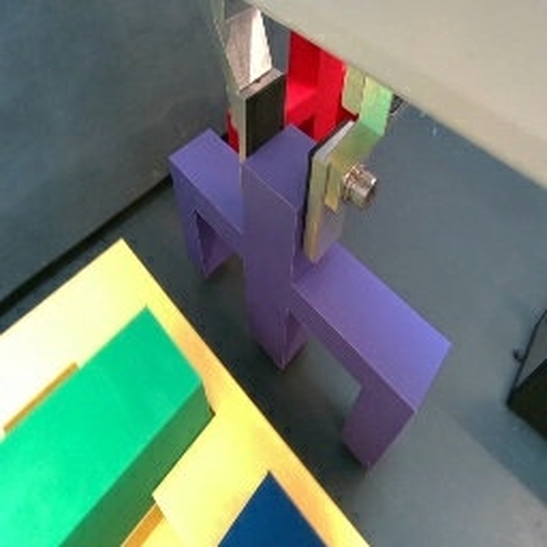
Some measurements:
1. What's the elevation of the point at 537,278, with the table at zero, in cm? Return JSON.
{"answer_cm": 0.0}
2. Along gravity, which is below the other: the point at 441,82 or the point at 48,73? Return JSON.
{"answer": "point at 48,73"}
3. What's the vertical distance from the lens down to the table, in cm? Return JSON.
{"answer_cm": 19.5}
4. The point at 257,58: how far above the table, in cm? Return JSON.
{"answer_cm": 13.0}
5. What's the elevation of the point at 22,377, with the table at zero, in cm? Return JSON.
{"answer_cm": 5.5}
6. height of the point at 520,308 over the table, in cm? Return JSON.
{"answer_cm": 0.0}
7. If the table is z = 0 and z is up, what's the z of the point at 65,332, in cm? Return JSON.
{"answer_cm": 5.5}
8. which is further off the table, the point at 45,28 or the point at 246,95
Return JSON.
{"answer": "point at 246,95"}
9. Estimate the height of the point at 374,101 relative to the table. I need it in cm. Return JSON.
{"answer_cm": 13.7}
